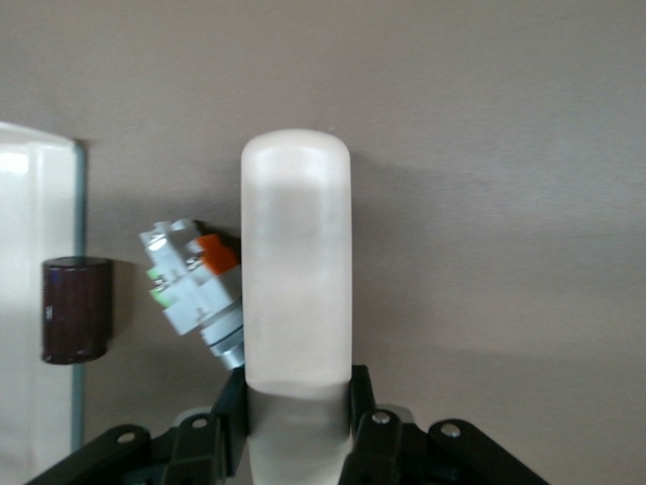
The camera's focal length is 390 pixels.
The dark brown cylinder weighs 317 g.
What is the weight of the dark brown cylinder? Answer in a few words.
317 g
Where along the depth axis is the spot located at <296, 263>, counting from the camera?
5.0 inches
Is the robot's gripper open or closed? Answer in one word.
Closed
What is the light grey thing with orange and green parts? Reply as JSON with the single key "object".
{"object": "electrical switch component"}
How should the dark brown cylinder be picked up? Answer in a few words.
Grip it gently by its sides
